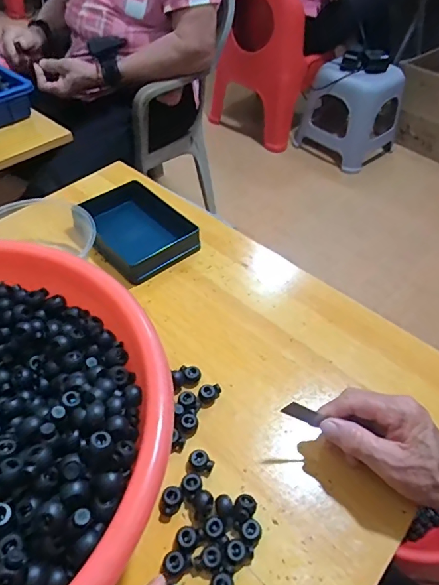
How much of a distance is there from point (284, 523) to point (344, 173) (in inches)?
58.33

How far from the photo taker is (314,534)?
1.173 ft

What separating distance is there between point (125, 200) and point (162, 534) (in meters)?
0.43

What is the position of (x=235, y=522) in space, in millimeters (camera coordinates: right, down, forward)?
(13, 183, 351)

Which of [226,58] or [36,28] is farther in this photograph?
[226,58]

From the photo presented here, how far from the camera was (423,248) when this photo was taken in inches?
54.78

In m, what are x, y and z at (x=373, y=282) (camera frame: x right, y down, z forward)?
(0.442, -0.028, 1.270)

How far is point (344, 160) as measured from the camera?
5.412ft

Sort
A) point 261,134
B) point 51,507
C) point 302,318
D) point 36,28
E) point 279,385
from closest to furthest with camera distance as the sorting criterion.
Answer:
1. point 51,507
2. point 279,385
3. point 302,318
4. point 36,28
5. point 261,134

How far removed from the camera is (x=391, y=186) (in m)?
1.63

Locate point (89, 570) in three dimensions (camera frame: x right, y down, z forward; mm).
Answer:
(-73, 156, 248)

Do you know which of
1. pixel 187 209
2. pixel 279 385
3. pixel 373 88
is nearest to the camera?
pixel 279 385

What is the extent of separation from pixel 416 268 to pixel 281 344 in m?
0.97

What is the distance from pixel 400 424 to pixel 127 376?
0.22 metres

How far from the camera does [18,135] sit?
76.9 centimetres

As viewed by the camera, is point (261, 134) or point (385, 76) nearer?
point (385, 76)

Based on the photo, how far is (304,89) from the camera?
159.1cm

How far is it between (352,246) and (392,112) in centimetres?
64.4

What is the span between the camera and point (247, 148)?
1.66 meters

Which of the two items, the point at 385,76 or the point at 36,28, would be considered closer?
the point at 36,28

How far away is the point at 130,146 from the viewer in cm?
100.8

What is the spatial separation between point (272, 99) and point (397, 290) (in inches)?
34.57

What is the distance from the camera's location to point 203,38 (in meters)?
0.92
